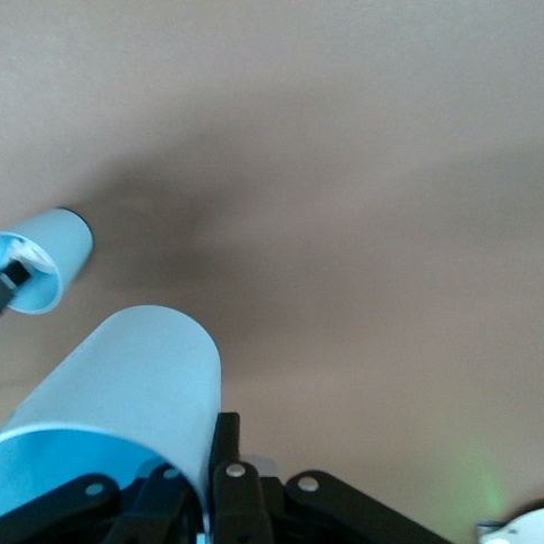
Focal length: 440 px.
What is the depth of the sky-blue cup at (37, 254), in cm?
33.7
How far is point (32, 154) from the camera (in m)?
0.389
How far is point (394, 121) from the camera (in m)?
0.333
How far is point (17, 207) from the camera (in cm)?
41.6
